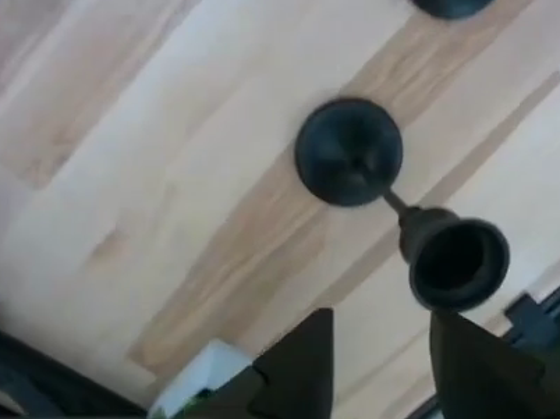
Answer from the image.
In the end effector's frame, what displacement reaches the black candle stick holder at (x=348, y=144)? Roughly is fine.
left: 1 cm, up: 2 cm, forward: 19 cm

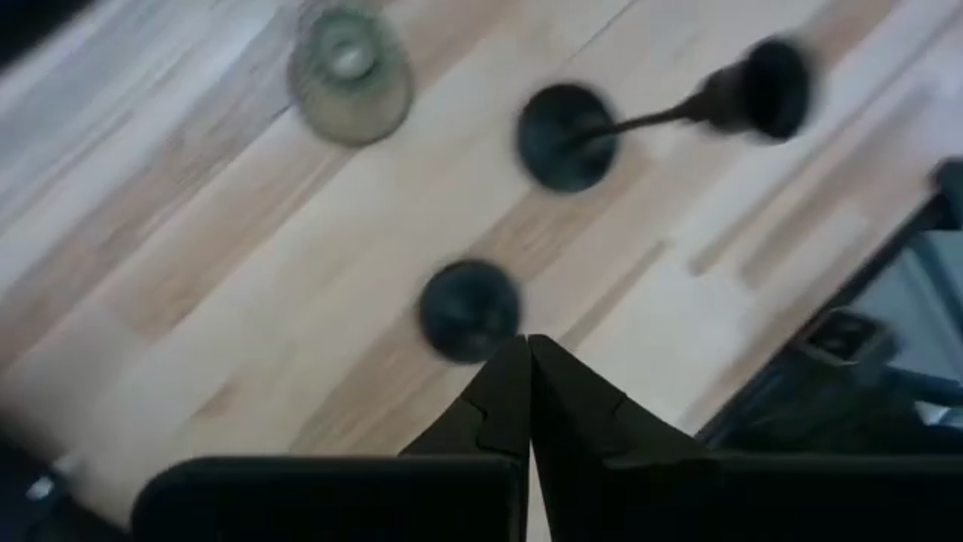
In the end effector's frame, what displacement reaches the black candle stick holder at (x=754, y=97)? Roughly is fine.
right: 7 cm, up: 6 cm, forward: 6 cm

